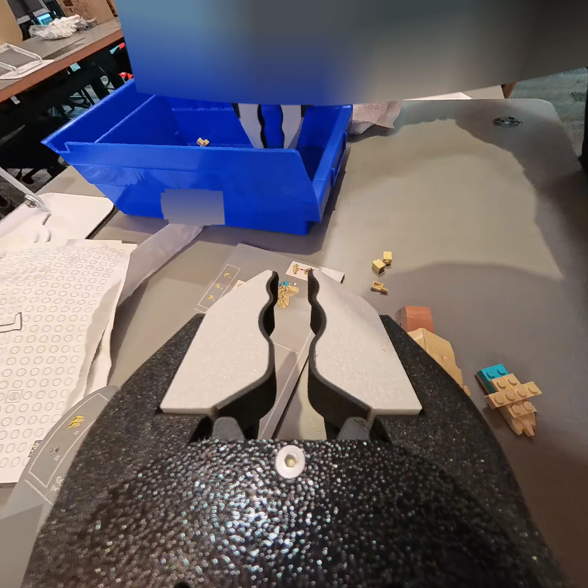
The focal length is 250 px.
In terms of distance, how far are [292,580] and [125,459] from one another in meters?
0.040

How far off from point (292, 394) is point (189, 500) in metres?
0.156

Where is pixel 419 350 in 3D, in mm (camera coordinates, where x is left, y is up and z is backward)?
(-40, -18, -79)

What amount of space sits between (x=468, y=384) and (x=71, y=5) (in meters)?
2.876

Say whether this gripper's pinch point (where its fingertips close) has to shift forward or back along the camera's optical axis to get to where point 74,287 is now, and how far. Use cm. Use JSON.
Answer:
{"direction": "forward", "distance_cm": 9.5}

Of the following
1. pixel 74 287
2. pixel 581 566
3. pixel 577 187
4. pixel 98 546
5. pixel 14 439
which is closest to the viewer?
pixel 98 546

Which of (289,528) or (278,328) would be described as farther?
(278,328)

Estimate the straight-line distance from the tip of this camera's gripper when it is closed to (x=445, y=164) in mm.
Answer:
311

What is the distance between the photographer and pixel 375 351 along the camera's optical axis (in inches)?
3.11

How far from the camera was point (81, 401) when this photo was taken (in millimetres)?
171

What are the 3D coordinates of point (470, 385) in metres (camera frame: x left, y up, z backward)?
(-0.130, -0.068, -0.182)

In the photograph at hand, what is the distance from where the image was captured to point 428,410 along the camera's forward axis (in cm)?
6.2

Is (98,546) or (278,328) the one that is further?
(278,328)

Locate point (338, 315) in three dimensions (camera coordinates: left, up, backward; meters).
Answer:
(-0.017, -0.008, -0.094)

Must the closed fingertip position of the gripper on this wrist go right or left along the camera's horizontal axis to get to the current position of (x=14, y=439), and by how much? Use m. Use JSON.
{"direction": "left", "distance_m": 0.207}

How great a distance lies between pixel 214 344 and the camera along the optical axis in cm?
8.1

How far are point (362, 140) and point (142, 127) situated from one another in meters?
0.321

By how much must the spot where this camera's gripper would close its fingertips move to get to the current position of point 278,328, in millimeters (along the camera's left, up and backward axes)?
(13, -42, -78)

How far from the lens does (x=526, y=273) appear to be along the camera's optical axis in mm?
225

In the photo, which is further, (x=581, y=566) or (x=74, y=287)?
(x=74, y=287)

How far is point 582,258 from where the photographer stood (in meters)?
0.226

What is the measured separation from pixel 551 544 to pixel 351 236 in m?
0.256

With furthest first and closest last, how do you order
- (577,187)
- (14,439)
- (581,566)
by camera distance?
1. (577,187)
2. (14,439)
3. (581,566)

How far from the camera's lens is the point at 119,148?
0.762 ft

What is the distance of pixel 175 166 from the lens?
9.24 inches

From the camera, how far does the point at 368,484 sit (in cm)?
4.6

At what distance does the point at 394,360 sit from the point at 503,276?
0.223m
